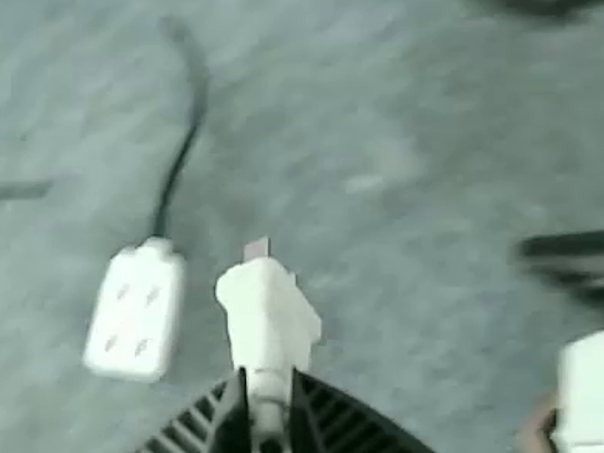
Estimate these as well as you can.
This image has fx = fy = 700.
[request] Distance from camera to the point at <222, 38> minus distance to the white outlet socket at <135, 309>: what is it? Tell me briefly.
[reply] Estimated 71 mm.
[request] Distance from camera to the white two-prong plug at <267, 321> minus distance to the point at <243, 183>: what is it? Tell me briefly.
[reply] Estimated -197 mm.
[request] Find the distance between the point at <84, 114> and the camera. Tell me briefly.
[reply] The point at <84, 114> sits about 339 mm away.
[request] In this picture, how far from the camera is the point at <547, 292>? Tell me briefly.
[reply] It's about 311 mm away.
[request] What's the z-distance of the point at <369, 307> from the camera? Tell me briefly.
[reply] The depth is 306 mm.
